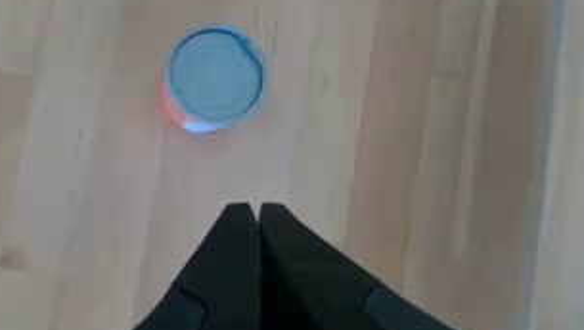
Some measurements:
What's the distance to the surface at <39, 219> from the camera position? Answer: 40.0cm
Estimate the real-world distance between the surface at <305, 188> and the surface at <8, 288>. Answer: 22.0cm
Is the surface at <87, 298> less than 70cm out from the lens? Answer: Yes
